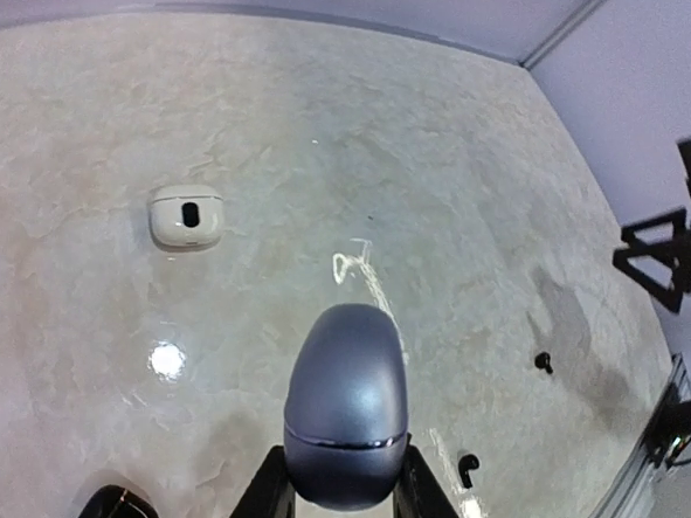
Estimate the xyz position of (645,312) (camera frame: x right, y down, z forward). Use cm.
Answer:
(55.7, 9.9, 58.9)

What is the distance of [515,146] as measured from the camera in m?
0.553

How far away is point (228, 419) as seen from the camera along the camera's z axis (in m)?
0.240

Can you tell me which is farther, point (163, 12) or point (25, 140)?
point (163, 12)

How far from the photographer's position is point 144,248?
257 mm

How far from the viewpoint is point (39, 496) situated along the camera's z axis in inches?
6.36

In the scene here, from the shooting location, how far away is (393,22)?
54.7 centimetres

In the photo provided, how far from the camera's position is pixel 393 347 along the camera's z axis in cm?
8.7

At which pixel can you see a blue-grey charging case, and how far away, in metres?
(347, 393), 0.075 metres

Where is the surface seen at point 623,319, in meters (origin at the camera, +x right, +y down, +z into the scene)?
(0.450, 0.098, 0.532)

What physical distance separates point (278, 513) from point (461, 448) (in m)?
0.283

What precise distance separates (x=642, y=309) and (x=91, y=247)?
0.803 meters

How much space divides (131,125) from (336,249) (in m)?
0.204

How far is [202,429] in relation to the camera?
229 millimetres

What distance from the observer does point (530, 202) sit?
509mm

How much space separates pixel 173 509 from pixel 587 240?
2.090ft

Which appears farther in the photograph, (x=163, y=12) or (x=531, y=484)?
(x=163, y=12)

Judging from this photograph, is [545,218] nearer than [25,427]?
No
